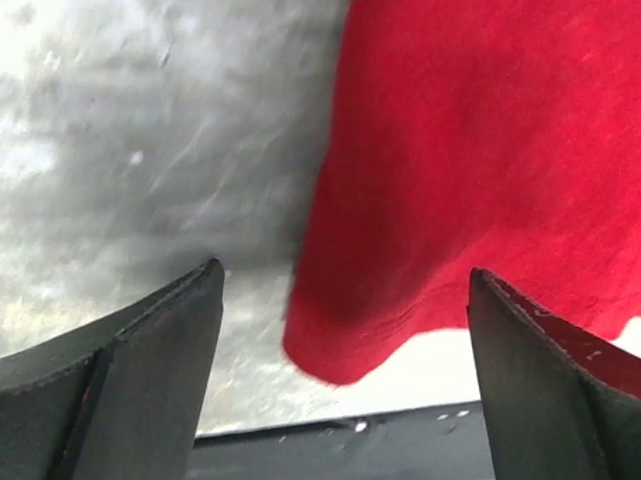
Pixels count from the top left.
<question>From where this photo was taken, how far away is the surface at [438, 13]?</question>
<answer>It's 4.6 inches away.</answer>
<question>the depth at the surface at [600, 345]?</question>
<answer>I'd say 3.5 inches.</answer>
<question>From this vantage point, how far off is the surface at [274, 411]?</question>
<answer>Approximately 8.2 inches.</answer>
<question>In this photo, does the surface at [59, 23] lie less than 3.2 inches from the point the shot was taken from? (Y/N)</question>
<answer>N</answer>
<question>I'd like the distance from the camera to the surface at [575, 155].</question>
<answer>The surface at [575, 155] sits about 6.1 inches away.</answer>
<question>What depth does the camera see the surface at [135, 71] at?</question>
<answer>About 4.4 inches from the camera.</answer>
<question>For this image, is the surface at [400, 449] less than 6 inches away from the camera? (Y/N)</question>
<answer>N</answer>
